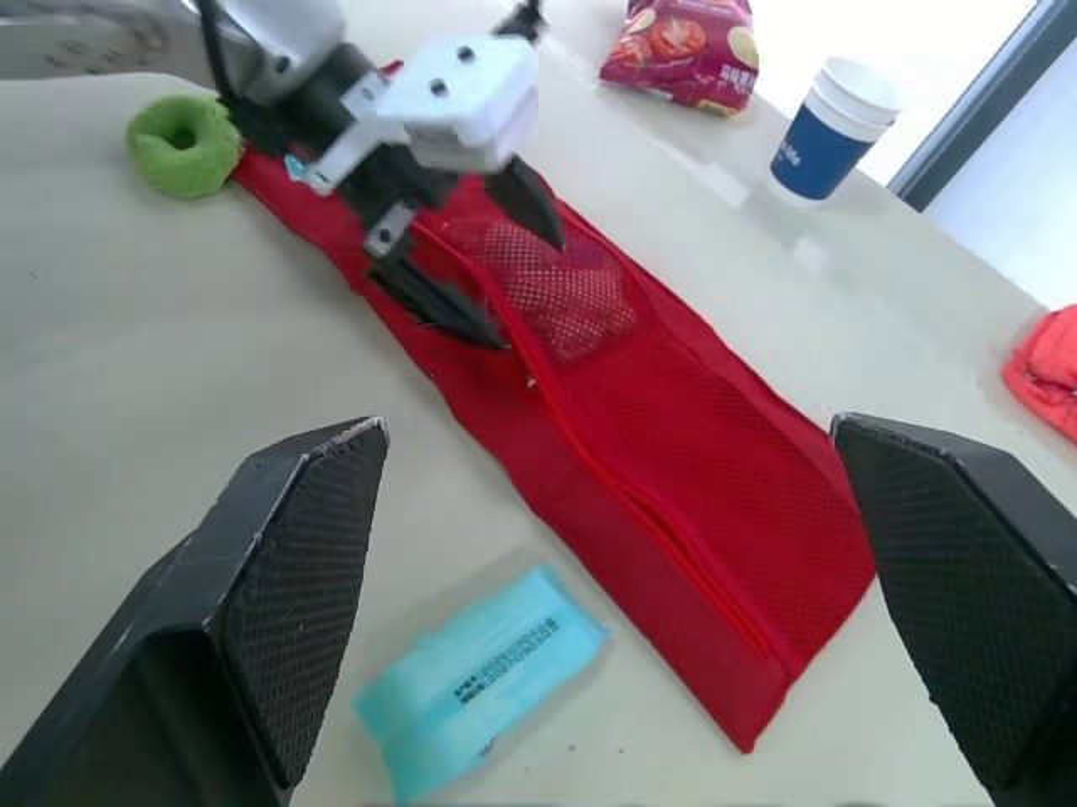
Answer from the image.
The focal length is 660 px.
**For a viewer looking at a mirror reflection of this photo, which item sits on the right-hand side, the black strip or the red pouch?**
the red pouch

**If the black strip is the target, which direction of camera turn would worsen the aim, left or right?**
left

**If this picture were rotated 180 degrees, would the red pouch end up to the right or left of the teal packet at pixel (435,713)?**
left

